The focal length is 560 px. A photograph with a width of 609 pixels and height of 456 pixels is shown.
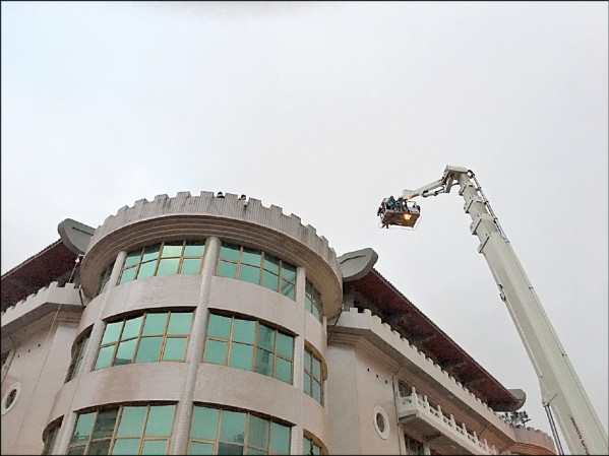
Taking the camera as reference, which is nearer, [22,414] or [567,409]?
[567,409]

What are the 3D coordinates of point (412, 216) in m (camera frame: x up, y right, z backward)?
(0.53, 5.13, -26.51)

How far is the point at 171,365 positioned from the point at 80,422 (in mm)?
3459

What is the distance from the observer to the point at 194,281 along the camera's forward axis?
20.8m

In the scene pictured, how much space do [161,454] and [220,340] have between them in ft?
14.2

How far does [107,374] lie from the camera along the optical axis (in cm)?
1894

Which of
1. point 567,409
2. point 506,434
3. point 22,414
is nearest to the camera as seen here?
point 567,409

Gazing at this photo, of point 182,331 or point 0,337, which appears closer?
point 182,331

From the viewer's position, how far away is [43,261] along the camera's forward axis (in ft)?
87.7

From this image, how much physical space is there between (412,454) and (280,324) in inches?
456

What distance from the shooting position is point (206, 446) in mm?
17283

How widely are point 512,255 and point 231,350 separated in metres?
11.0

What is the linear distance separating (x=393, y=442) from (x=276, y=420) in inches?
335

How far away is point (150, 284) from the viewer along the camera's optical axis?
823 inches

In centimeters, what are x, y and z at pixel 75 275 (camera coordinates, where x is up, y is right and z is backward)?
(-228, -1088, -2649)

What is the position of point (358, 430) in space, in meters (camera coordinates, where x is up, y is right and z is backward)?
(-8.36, 2.22, -23.00)

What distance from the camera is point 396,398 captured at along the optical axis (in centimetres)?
2709

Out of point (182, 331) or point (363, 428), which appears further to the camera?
point (363, 428)

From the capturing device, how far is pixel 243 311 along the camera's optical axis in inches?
811

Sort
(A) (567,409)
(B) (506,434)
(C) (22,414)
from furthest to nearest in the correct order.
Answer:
(B) (506,434) → (C) (22,414) → (A) (567,409)

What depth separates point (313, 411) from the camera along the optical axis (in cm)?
2069

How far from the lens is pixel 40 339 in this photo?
24025mm

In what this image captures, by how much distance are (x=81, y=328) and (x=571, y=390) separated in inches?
702
